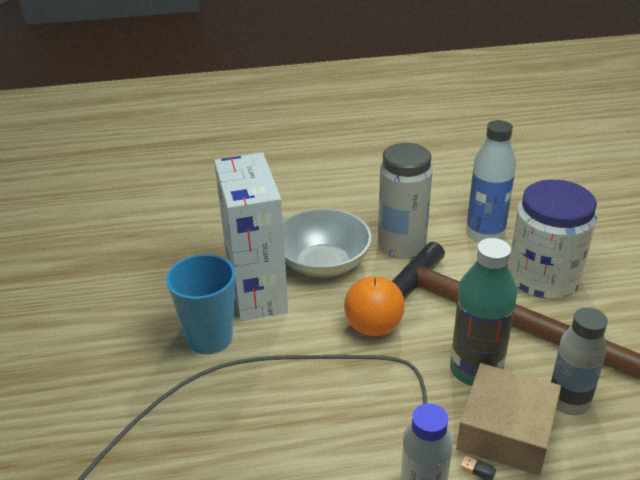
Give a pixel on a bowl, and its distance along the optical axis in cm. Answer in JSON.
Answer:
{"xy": [324, 242], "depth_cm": 97.2}

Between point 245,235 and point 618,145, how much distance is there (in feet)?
2.204

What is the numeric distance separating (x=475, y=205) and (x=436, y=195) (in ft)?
0.399

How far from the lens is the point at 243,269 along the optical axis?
0.819 metres

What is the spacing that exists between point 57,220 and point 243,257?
1.186 ft

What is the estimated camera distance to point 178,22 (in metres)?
3.671

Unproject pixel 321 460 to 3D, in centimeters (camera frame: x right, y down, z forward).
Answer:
(0.1, 20.9, 71.0)

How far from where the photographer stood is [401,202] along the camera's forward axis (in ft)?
2.929

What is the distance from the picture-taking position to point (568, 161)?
3.705ft

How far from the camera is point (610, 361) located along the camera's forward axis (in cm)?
78.3

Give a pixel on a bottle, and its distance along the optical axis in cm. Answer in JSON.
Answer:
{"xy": [484, 312], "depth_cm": 71.6}

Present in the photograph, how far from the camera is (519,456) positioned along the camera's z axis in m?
0.686

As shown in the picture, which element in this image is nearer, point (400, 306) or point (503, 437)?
point (503, 437)

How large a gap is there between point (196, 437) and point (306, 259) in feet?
0.955

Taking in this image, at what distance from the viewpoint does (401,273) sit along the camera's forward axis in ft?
2.915

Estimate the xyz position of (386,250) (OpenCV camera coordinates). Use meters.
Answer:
(0.084, 0.013, 0.946)

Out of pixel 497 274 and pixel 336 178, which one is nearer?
pixel 497 274

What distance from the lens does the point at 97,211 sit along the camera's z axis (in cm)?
105.0

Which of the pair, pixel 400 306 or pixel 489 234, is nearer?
pixel 400 306
